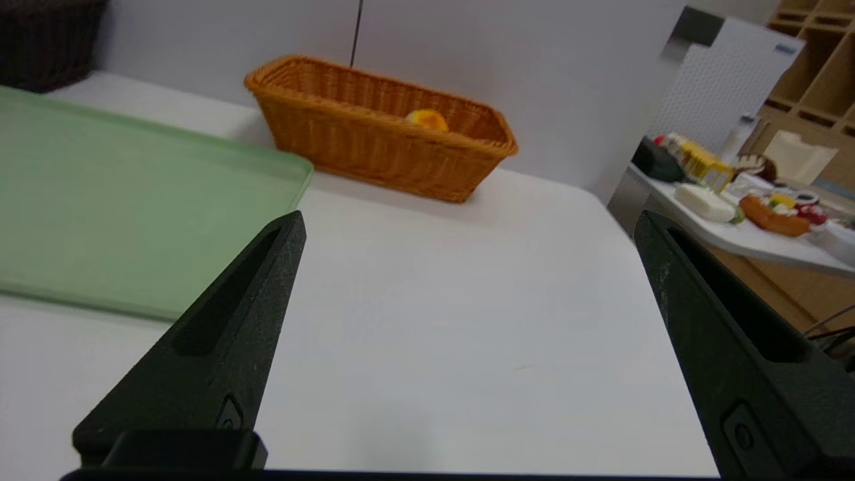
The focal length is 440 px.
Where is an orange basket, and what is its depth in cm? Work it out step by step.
Position in the image: (336, 109)
Opposite edges: (256, 98), (499, 161)
Apparent span = sqrt((499 - 256)^2 + (161 - 98)^2) = 251 px
Real span: about 25.3 cm
Distance = focal length * real span / apparent span = 440 * 25.3 / 251 = 44.4 cm
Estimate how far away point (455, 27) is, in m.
0.565
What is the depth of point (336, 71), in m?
0.574
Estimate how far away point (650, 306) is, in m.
0.417
